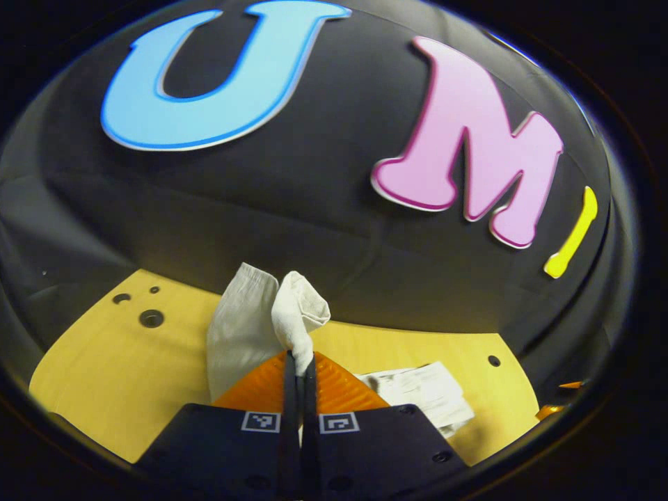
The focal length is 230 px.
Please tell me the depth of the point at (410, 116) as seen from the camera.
8 inches
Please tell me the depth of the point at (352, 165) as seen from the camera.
9 inches
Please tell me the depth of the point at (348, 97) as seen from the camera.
7 inches
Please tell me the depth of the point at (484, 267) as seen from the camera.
13 inches
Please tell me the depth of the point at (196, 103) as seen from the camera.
6 inches
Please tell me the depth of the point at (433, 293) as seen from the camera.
15 inches
